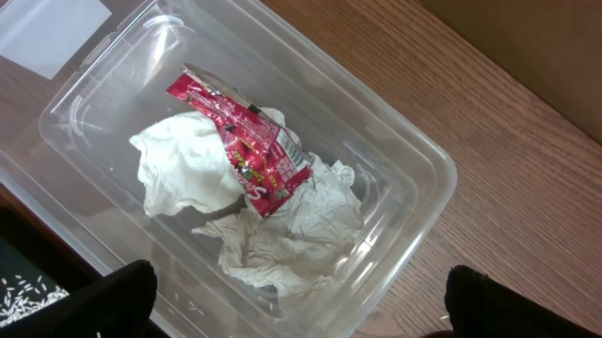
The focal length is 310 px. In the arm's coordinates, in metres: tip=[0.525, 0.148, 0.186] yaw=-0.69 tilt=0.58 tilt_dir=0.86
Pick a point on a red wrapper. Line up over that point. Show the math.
Red wrapper: pixel (270, 162)
Where the gripper would land: (297, 233)
Error right in the picture ≈ -0.022 m
Error up in the picture ≈ 0.058 m
Picture right, in the arm's axes = (cos(yaw), sin(yaw)) = (cos(-0.69), sin(-0.69)) = (0.771, -0.637)
Picture up, in the arm's axes = (-sin(yaw), cos(yaw)) = (0.637, 0.771)
Move = error right · picture right + error up · picture up = -0.022 · (0.771, -0.637) + 0.058 · (0.637, 0.771) = (0.020, 0.059) m
Goal = tip + move = (0.525, 0.148) + (0.020, 0.059) = (0.545, 0.207) m
Distance to move = √(0.020² + 0.059²) = 0.062 m
Lined up before the move (within 0.02 m)? 0.062 ≥ 0.02, so no
